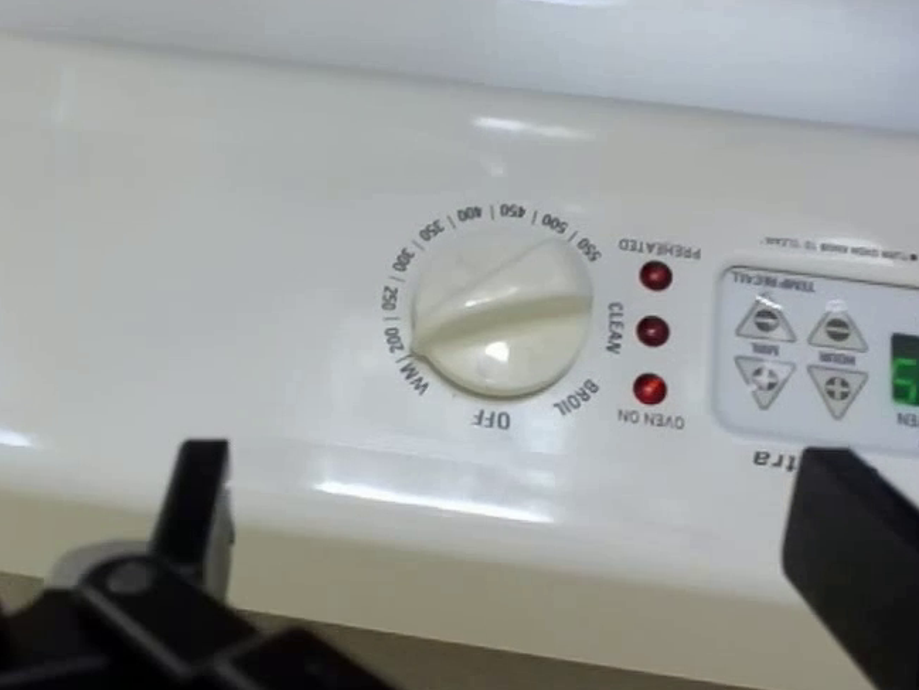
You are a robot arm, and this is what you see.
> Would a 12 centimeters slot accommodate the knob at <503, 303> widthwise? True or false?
True.
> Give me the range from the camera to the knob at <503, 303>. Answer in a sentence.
The knob at <503, 303> has a depth from the camera of 12.0 inches.
